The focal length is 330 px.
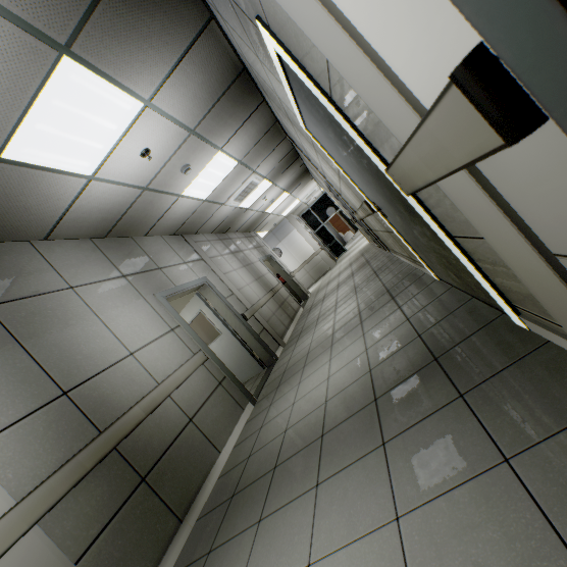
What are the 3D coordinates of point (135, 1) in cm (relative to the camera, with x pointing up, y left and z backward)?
(203, 108, -242)

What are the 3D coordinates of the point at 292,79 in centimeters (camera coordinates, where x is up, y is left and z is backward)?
(132, -5, -218)

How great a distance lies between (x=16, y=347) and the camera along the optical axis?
2668 millimetres

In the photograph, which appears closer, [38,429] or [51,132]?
[38,429]

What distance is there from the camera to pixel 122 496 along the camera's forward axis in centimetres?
249

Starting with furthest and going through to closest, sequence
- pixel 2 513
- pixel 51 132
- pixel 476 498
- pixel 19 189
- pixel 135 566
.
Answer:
pixel 19 189 > pixel 51 132 > pixel 135 566 > pixel 2 513 > pixel 476 498

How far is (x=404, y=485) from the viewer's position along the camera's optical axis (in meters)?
1.47

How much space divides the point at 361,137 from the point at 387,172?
246mm

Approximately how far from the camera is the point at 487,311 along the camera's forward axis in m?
2.24

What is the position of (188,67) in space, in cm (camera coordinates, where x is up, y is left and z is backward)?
(214, 96, -333)

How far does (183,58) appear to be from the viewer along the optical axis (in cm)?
319

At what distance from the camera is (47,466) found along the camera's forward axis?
7.35ft

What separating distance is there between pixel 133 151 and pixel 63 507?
3.41m

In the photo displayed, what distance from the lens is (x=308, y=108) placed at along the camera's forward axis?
97.5 inches

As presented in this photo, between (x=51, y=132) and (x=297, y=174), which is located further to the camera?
(x=297, y=174)

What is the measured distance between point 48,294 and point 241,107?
3.45 metres

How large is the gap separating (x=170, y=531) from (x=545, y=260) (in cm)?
315

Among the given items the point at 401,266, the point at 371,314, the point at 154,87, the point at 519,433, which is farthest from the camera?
the point at 401,266

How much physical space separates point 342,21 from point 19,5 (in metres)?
2.14

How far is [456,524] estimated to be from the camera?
3.79ft

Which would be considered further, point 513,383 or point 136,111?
point 136,111

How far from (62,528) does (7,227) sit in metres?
2.76

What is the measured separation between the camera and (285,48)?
5.79ft
